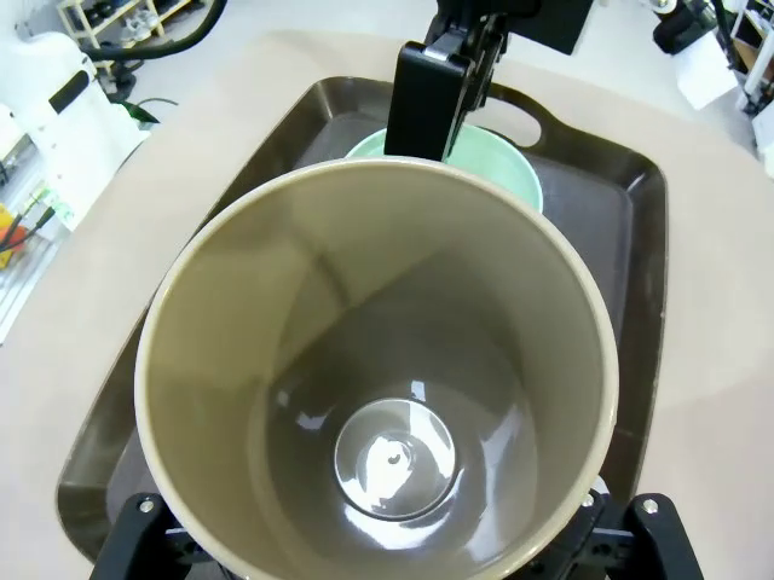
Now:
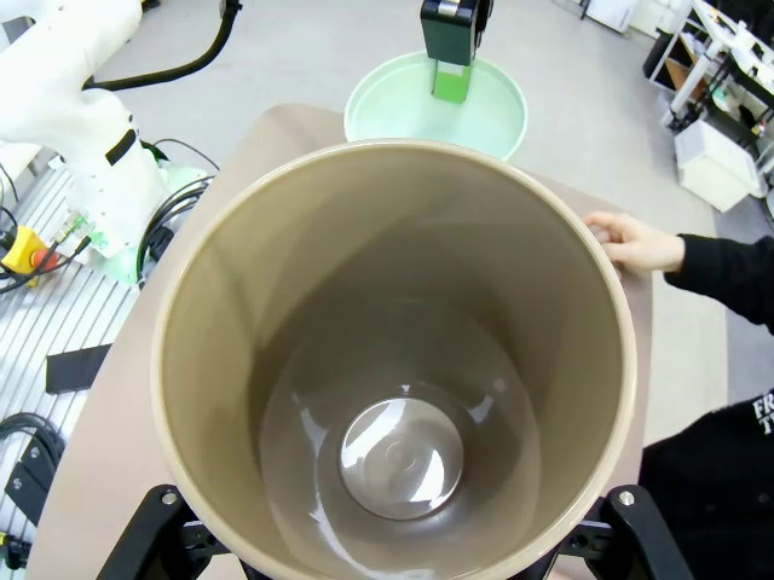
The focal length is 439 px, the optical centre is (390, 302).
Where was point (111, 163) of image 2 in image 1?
[58, 111]
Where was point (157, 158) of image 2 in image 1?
[141, 120]
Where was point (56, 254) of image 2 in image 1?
[20, 228]
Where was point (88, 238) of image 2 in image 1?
[52, 209]
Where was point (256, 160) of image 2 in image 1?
[224, 88]
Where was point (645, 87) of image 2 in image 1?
hidden
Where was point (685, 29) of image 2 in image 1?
[749, 6]
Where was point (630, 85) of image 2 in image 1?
hidden
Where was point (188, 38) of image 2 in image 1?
[232, 34]
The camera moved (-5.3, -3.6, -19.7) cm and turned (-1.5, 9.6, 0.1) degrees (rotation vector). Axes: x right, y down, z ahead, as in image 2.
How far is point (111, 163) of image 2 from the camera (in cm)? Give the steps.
Match in image 1: (58, 111)
Lens distortion: too large to triangulate
Depth by eye ≈ 47.8 cm
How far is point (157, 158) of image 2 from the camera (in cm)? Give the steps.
Match in image 1: (141, 120)
Lens distortion: too large to triangulate
Depth by eye ≈ 69.3 cm
